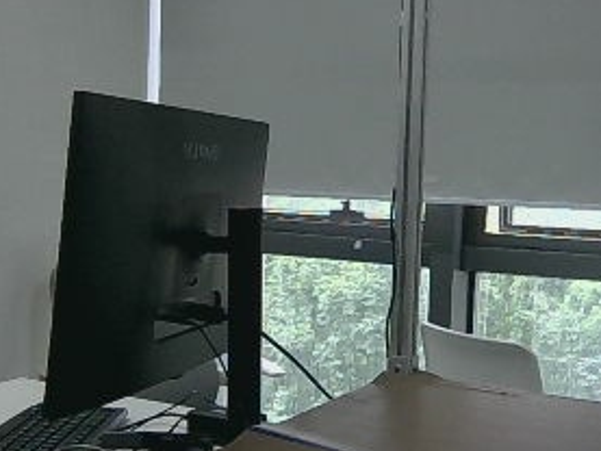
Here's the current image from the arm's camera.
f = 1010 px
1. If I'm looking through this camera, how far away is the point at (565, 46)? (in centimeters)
245.7
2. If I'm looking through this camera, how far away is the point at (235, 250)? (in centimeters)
117.1
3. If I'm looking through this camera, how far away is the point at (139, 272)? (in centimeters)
108.1
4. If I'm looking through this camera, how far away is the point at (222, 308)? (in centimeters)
126.0
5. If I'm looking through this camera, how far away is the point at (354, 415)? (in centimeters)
113.8
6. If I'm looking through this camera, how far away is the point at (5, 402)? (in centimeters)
153.6
